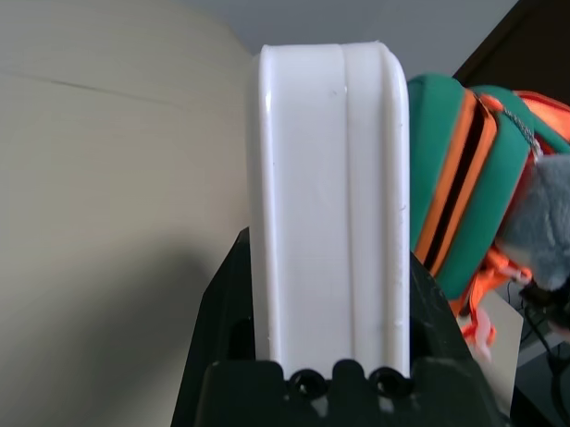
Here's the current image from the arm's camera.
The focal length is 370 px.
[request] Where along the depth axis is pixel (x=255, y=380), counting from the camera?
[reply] roughly 6.2 cm
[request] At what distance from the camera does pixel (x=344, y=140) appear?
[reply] roughly 6.8 cm
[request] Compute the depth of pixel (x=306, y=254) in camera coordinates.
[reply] roughly 6.9 cm
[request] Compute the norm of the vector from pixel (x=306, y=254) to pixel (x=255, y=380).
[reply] roughly 2.4 cm
